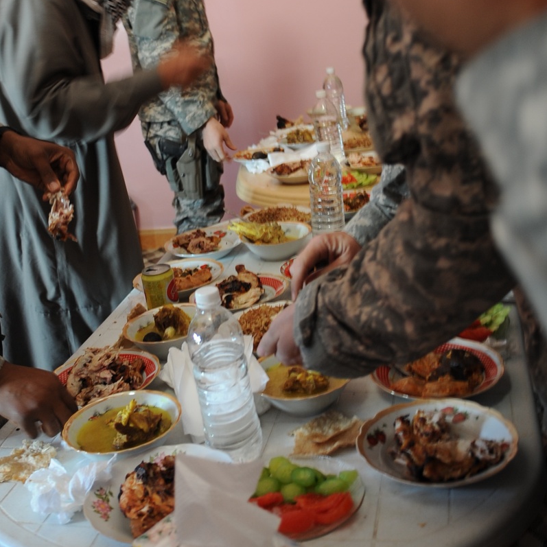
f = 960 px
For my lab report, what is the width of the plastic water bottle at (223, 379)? 0.2 feet
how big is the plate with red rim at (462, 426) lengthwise 0.7 feet
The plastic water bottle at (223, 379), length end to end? 0.8 feet
